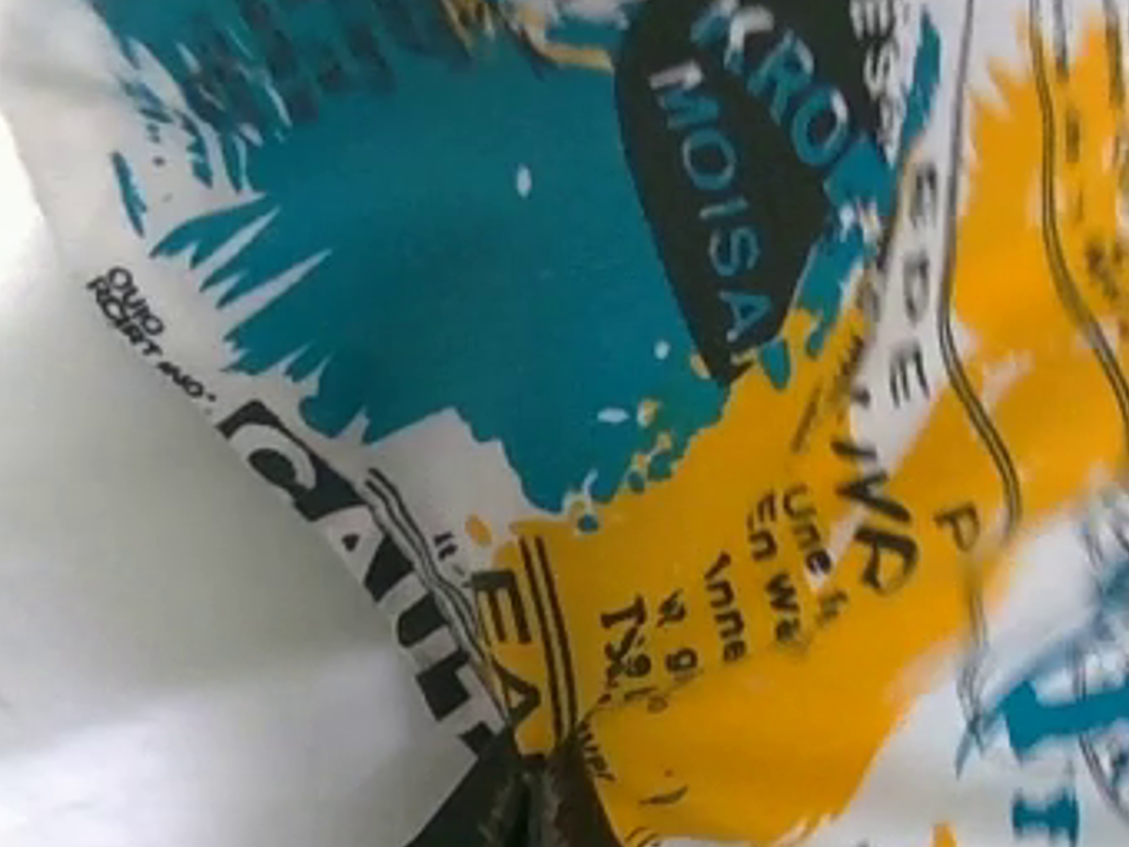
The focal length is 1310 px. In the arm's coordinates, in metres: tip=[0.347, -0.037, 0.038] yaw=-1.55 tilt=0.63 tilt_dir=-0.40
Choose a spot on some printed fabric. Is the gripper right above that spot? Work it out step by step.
Printed fabric: pixel (918, 390)
Going straight down, the gripper lands at: (490, 677)
Offset right in the image: about 0.057 m
Offset up in the image: about 0.036 m
Image right, in the arm's axes = (cos(yaw), sin(yaw)) = (cos(-1.55), sin(-1.55)) = (0.021, -1.000)
Image up, in the arm's axes = (-sin(yaw), cos(yaw)) = (1.000, 0.021)
Move = offset right * image right + offset up * image up = 0.057 * (0.021, -1.000) + 0.036 * (1.000, 0.021) = (0.037, -0.056) m
Target = tip + move = (0.347, -0.037) + (0.037, -0.056) = (0.384, -0.093) m
Length of the move = sqrt(0.037^2 + (-0.056)^2) = 0.067 m
Lined up (within 0.02 m)? 0.067 >= 0.02, so no
